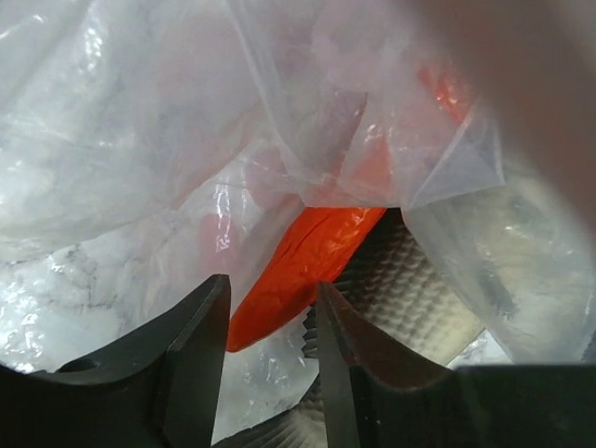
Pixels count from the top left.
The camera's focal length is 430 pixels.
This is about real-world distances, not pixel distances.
The distance of pixel (275, 32) from pixel (408, 233) is about 3.8 inches.
Given pixel (304, 305) and pixel (335, 133), the farther one from the lens is pixel (335, 133).
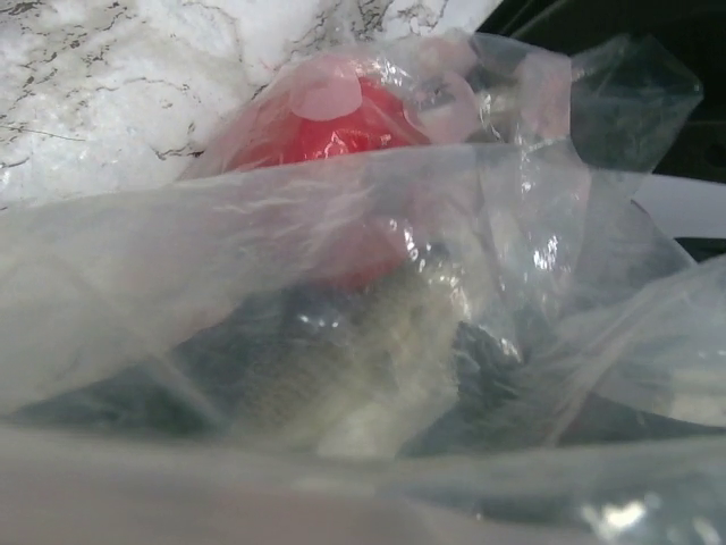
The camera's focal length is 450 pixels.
The distance of pixel (559, 35) from pixel (121, 51) is about 5.8 inches.
